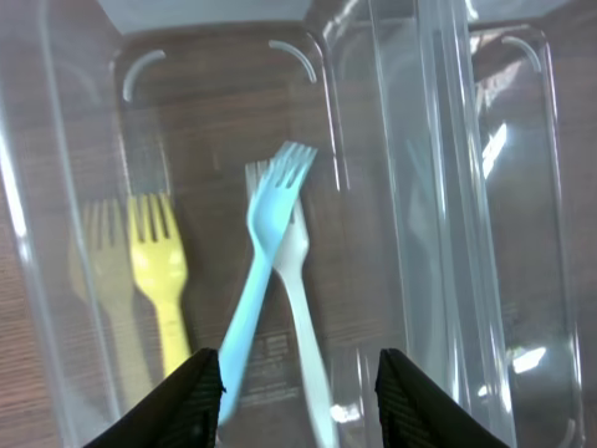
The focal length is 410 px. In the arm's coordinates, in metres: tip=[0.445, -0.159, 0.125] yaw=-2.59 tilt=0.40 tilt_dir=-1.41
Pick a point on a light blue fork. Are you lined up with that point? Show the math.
Light blue fork: pixel (273, 199)
Where the gripper would land: (263, 265)
Gap right in the image ≈ 0.005 m
Gap up in the image ≈ 0.037 m
Image right, in the arm's axes = (cos(yaw), sin(yaw)) = (cos(-2.59), sin(-2.59)) = (-0.852, -0.524)
Image up, in the arm's axes = (-sin(yaw), cos(yaw)) = (0.524, -0.852)
Move = gap right × image right + gap up × image up = 0.005 × (-0.852, -0.524) + 0.037 × (0.524, -0.852) = (0.015, -0.034) m
Target = tip + move = (0.445, -0.159) + (0.015, -0.034) = (0.460, -0.193) m
Distance to move = √(0.015² + (-0.034)²) = 0.037 m
Lined up (within 0.02 m)? 0.037 ≥ 0.02, so no
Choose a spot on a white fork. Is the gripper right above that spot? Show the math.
White fork: pixel (292, 253)
Where the gripper would land: (263, 265)
Gap right in the image ≈ 0.017 m
Gap up in the image ≈ 0.006 m
Image right, in the arm's axes = (cos(yaw), sin(yaw)) = (cos(-2.59), sin(-2.59)) = (-0.852, -0.524)
Image up, in the arm's axes = (-sin(yaw), cos(yaw)) = (0.524, -0.852)
Move = gap right × image right + gap up × image up = 0.017 × (-0.852, -0.524) + 0.006 × (0.524, -0.852) = (-0.011, -0.014) m
Target = tip + move = (0.445, -0.159) + (-0.011, -0.014) = (0.434, -0.173) m
Distance to move = √((-0.011)² + (-0.014)²) = 0.018 m
Lined up (within 0.02 m)? 0.018 < 0.02, so yes
